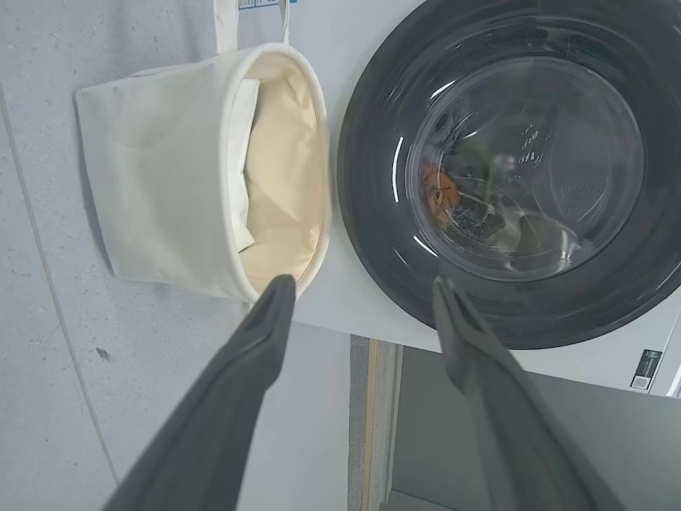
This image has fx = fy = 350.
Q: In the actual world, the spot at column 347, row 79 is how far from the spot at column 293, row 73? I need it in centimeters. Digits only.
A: 8.7
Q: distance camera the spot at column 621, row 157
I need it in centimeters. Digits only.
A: 39.9
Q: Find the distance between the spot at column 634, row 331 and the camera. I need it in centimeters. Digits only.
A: 44.0
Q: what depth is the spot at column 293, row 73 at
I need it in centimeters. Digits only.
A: 45.0
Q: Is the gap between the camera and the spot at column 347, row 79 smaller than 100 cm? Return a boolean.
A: True
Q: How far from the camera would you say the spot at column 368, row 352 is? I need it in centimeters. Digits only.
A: 141.7
